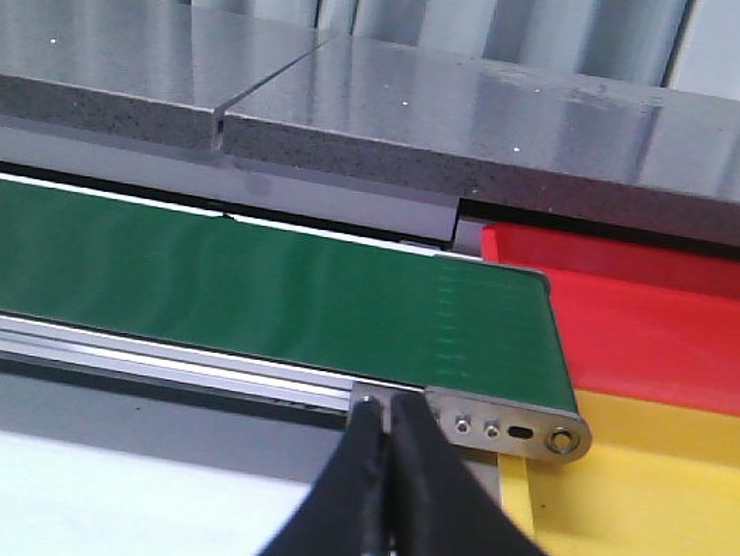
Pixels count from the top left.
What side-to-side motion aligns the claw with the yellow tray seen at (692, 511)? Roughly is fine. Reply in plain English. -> 162 mm to the right to line up with the yellow tray.
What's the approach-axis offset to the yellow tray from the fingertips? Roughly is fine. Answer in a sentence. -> It's 200 mm.
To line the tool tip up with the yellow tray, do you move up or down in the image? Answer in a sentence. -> The answer is down.
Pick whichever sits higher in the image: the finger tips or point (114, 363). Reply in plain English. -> In the image, point (114, 363) appears higher than the finger tips.
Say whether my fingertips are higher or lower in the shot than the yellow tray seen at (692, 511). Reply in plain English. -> In the shot, the fingertips appear higher than the yellow tray seen at (692, 511).
